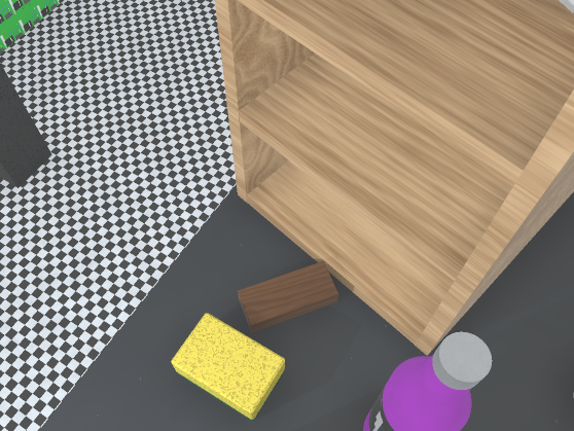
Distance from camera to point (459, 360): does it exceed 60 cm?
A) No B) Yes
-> A)
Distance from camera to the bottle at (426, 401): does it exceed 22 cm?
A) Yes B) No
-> A)
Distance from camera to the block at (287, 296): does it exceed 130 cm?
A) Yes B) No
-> B)
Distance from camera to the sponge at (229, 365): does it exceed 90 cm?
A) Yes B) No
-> B)
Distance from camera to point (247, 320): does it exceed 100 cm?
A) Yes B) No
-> B)
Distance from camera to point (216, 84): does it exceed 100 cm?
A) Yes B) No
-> A)
